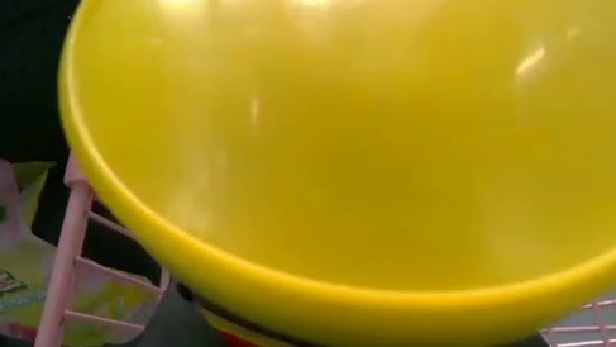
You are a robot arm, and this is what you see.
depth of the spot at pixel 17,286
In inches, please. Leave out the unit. 10
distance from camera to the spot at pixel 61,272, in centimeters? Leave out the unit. 15
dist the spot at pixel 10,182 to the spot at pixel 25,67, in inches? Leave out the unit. 7
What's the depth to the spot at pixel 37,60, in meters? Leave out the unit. 0.36
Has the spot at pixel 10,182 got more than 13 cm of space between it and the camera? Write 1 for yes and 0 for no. 1
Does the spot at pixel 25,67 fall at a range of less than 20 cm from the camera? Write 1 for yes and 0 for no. 0
